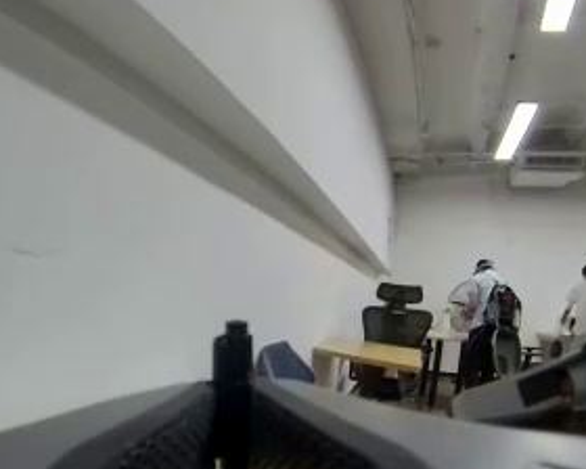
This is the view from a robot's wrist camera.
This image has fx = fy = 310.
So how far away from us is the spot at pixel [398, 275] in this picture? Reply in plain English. Looks like 4.94 m.
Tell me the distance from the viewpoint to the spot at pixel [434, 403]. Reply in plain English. The spot at pixel [434, 403] sits about 3.15 m away.
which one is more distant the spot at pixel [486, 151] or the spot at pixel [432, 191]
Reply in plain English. The spot at pixel [432, 191] is the farther one.
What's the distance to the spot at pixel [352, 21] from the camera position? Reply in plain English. That's 2.29 m.
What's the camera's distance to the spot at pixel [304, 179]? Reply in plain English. Its depth is about 1.21 m.
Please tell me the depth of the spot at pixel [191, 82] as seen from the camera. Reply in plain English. The camera is 0.63 m from the spot at pixel [191, 82].
